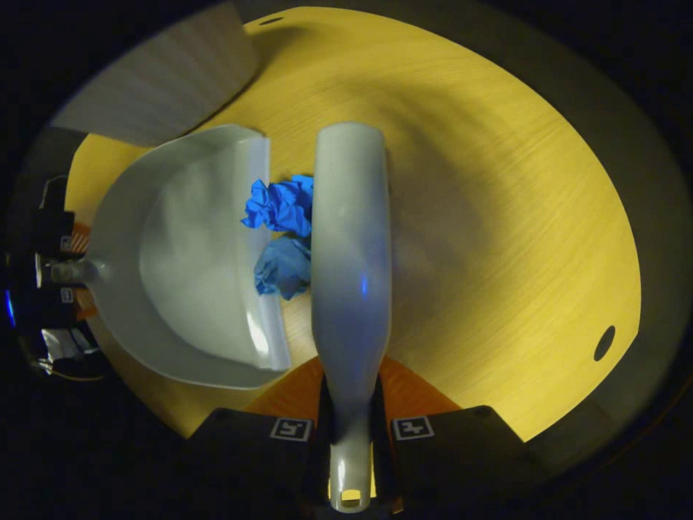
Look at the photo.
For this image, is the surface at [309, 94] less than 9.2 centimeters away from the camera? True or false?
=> False.
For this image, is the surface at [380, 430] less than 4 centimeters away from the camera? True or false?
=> False.
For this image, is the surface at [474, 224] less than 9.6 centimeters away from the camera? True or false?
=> False.
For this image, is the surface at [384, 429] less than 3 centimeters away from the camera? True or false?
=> False.
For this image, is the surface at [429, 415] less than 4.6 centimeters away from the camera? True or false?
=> False.
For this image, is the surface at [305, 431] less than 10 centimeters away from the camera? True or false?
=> True.
